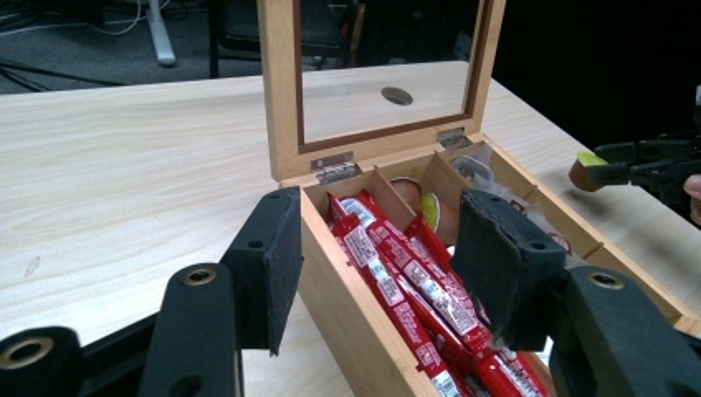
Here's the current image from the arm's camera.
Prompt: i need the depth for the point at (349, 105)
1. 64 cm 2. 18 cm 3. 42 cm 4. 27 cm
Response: 4.

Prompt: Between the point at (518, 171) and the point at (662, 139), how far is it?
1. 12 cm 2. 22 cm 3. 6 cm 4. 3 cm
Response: 2.

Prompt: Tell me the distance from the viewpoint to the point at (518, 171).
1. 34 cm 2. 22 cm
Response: 1.

